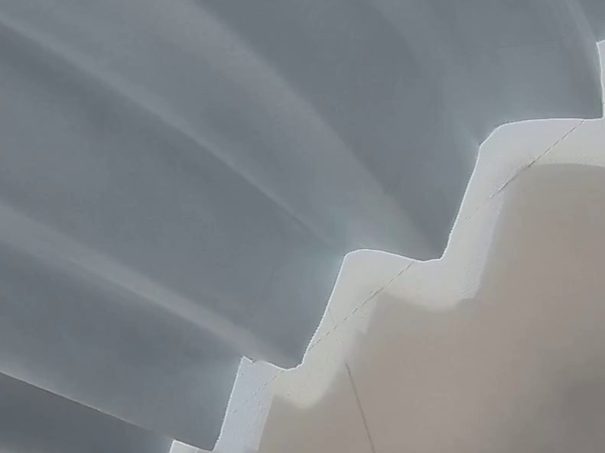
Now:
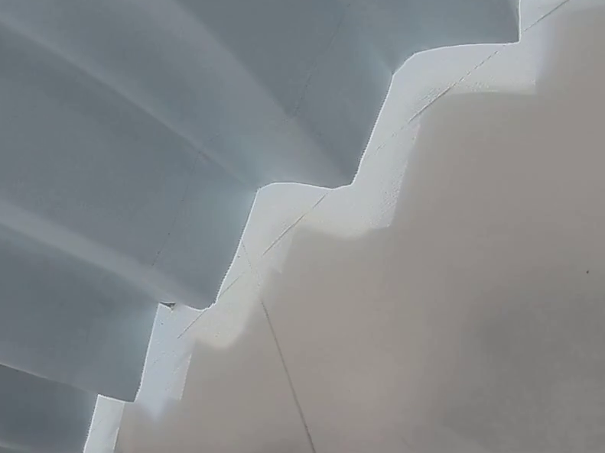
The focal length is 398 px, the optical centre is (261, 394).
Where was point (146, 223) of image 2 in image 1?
[239, 283]
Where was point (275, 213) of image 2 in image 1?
[362, 278]
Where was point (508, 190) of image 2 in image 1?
[590, 269]
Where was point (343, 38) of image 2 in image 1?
[432, 112]
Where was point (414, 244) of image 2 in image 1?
[498, 319]
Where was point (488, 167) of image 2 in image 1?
[571, 245]
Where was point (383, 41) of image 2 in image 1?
[468, 113]
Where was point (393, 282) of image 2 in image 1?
[477, 355]
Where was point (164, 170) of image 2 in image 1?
[258, 234]
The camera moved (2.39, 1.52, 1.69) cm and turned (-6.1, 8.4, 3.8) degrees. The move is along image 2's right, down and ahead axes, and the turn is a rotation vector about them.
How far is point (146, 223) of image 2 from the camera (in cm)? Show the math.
Same point in image 1: (239, 283)
Lens distortion: too large to triangulate
Estimated depth ≈ 38.4 cm
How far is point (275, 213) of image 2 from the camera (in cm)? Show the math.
Same point in image 1: (362, 278)
Lens distortion: too large to triangulate
Estimated depth ≈ 44.6 cm
